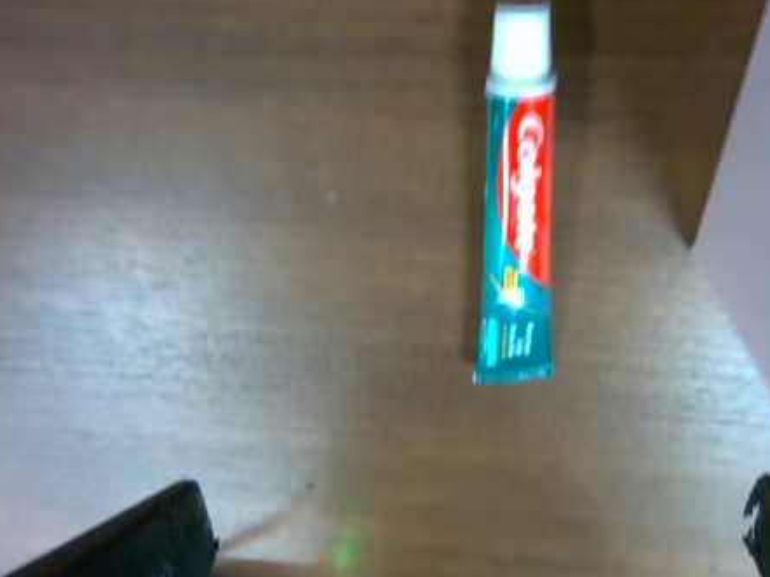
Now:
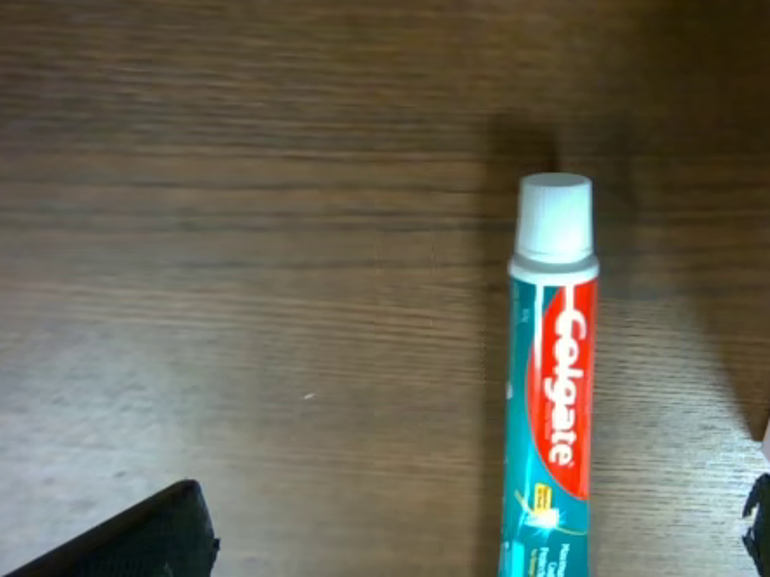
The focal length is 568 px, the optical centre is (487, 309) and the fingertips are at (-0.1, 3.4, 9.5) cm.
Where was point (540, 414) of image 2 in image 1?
[508, 207]
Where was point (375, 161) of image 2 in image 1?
out of view
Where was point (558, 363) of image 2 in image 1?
[521, 164]
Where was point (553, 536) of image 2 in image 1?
[520, 314]
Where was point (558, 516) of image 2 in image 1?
[523, 297]
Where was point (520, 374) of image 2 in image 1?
[492, 176]
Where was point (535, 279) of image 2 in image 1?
[503, 92]
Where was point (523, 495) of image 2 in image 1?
[496, 277]
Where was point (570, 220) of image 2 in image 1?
[533, 40]
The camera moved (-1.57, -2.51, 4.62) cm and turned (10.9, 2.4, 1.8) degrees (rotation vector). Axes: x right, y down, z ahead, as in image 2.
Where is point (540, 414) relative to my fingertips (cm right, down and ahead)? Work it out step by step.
Same point in image 1: (508, 207)
Lens distortion: small
With the camera's turn undone = (508, 207) rotated by (-10.9, -2.4, -1.8) degrees = (483, 316)
Parallax in y = 316 - 414 = -98 px
Pixels from centre = 316 - 309 = 7 px
Depth = (focal length × move down - pixels from centre × move ahead) / parallax = (568 × (-2.51) - 7 × 4.62) / (-98) = (-1425.68 - 32.34) / (-98) = -1458.02 / (-98) = 14.9 cm
Right of the camera = (x - centre x) × depth / focal length = (540 - 487) × 14.9 / 568 = 1.4 cm
Down from the camera = (y - centre y) × depth / focal length = (414 - 309) × 14.9 / 568 = 2.8 cm
Offset = (right, down, depth) - fingertips = (1.4, 2.8, 14.9) - (-0.1, 3.4, 9.5) = (1.5, -0.6, 5.4) cm
Would closing now pinch that exact spot? no
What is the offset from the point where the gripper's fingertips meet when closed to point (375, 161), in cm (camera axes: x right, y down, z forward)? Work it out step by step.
Same point in image 1: out of view, so can't triangulate
Estimated depth ≈ 14.3 cm
Right of the camera = (x - centre x) × depth / focal length = (375 - 487) × 14.3 / 568 = -2.8 cm
Down from the camera = (y - centre y) × depth / focal length = (161 - 309) × 14.3 / 568 = -3.7 cm
Offset = (right, down, depth) - fingertips = (-2.8, -3.7, 14.3) - (-0.1, 3.4, 9.5) = (-2.7, -7.1, 4.8) cm
Would closing now pinch that exact spot? no
